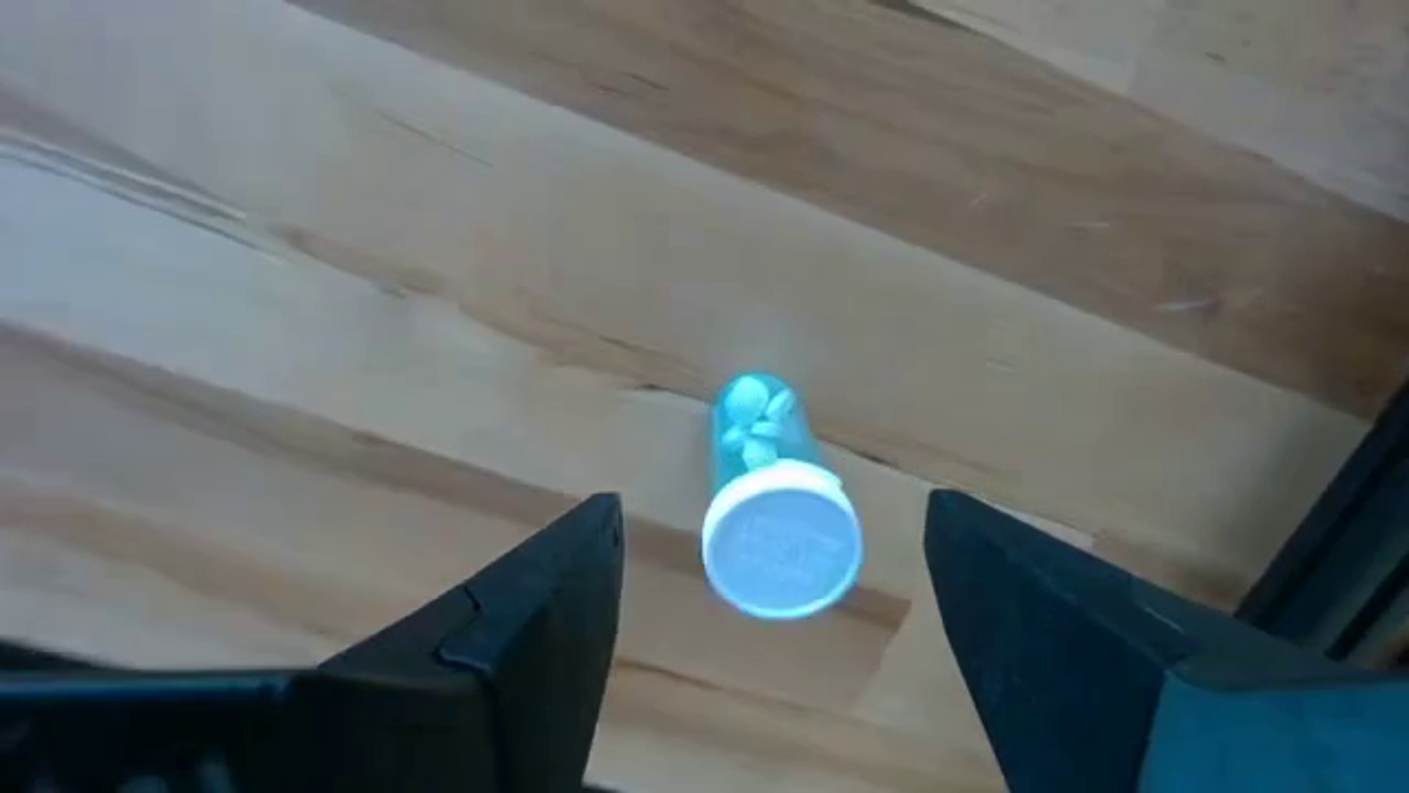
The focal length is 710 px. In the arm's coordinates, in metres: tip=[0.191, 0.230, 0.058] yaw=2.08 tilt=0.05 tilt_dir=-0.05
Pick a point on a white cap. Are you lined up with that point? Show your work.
White cap: at (800, 527)
Spot straight below the gripper: (784, 499)
Offset right in the picture ~ 0.003 m
Offset up in the picture ~ -0.004 m
Picture right, in the arm's axes = (cos(yaw), sin(yaw)) = (cos(2.08), sin(2.08)) = (-0.487, 0.873)
Picture up, in the arm's axes = (-sin(yaw), cos(yaw)) = (-0.873, -0.487)
Move = offset right * picture right + offset up * picture up = 0.003 * (-0.487, 0.873) + (-0.004) * (-0.873, -0.487) = (0.002, 0.005) m
Target = tip + move = (0.191, 0.230) + (0.002, 0.005) = (0.193, 0.235) m
Distance to move = sqrt(0.002**2 + 0.005**2) = 0.005 m
Lined up (within 0.02 m)? 0.005 < 0.02, so yes
